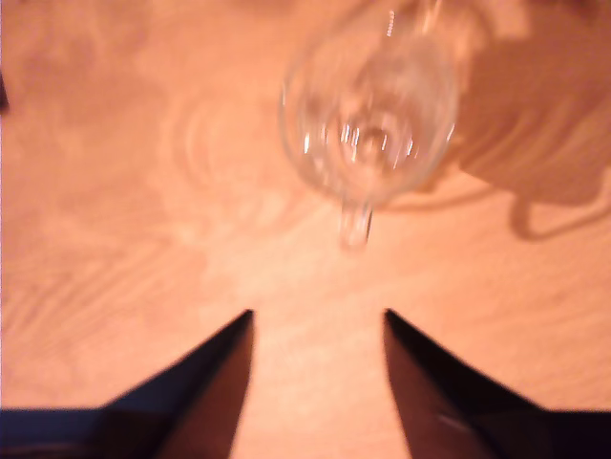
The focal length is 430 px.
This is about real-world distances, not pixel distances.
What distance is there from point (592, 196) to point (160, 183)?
0.862ft

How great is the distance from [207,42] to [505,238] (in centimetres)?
22.0

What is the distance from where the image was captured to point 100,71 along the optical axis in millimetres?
297

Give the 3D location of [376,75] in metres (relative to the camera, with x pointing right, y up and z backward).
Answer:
(0.039, 0.092, -0.260)

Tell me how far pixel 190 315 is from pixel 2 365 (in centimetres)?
16.4

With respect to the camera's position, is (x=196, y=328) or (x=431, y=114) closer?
(x=431, y=114)

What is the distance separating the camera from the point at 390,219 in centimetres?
26.5

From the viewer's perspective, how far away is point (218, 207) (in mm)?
287

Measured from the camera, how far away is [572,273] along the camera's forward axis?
0.247 meters

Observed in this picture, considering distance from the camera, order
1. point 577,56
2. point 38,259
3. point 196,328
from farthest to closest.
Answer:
1. point 38,259
2. point 196,328
3. point 577,56

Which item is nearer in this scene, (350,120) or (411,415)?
(411,415)

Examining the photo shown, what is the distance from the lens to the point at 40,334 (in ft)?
1.058

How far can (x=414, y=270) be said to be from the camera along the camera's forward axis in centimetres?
26.4

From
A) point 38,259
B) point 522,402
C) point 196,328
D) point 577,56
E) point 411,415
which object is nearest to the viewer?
point 522,402

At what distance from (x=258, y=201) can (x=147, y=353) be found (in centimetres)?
13.5

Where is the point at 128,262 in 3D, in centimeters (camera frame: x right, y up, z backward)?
(-12.7, -2.3, -30.3)

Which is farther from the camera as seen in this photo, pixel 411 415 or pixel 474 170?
pixel 474 170

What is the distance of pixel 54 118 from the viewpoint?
12.07 inches

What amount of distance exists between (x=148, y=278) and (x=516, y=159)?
0.247 metres

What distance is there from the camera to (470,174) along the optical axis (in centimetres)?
25.4

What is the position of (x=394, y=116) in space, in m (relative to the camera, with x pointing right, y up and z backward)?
(0.050, 0.068, -0.260)

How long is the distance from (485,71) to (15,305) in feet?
1.180

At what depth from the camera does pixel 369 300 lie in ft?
0.890
